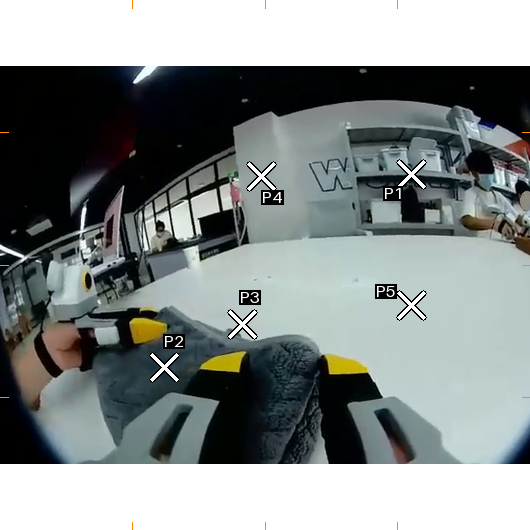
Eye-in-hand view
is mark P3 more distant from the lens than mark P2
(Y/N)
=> Y.
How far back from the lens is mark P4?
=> 2.45m.
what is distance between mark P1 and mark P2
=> 2.11m.
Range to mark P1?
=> 1.23m.
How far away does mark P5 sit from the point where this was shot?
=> 0.21m.
